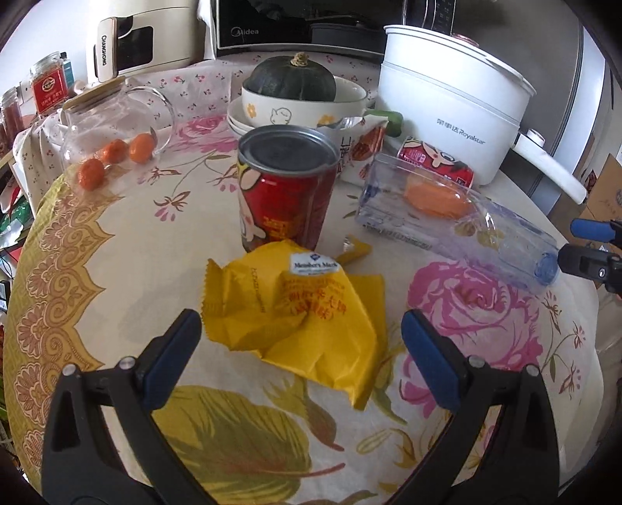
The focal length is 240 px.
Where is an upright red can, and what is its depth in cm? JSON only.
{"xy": [285, 194], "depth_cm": 10.5}
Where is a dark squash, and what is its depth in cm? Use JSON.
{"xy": [291, 81], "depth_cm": 19.7}
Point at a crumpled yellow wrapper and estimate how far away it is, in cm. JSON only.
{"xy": [306, 311], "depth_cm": 11.8}
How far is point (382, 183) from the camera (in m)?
0.15
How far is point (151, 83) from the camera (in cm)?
26.6
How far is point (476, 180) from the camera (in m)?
0.24
